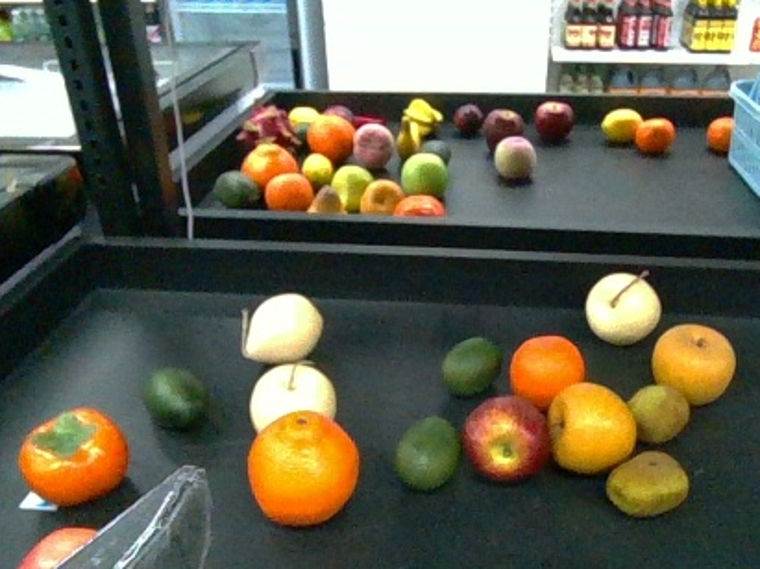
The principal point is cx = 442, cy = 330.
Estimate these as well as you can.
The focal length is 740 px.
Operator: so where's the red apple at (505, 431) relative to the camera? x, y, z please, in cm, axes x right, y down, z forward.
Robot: (5.9, 9.4, 68.7)
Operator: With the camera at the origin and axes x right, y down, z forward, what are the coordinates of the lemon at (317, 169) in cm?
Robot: (-26.1, -33.7, 153.4)
